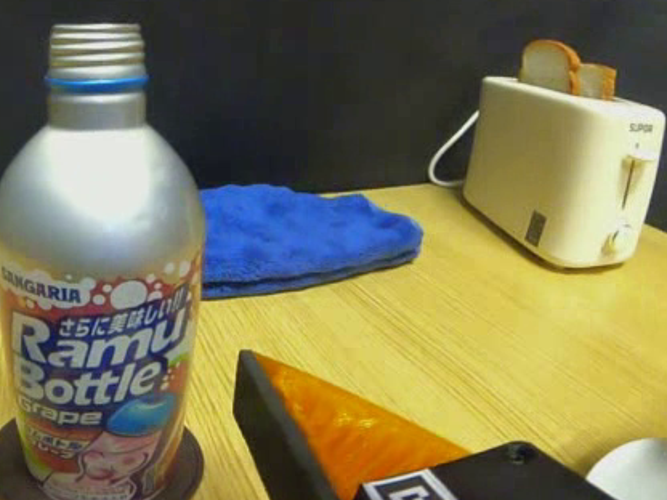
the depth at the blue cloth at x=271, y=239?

It's about 14.6 inches away.

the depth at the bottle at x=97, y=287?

It's about 4.1 inches away.

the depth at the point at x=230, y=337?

It's about 11.4 inches away.

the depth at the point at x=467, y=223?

It's about 21.2 inches away.

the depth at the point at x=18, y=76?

It's about 12.4 inches away.

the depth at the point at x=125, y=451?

It's about 5.6 inches away.

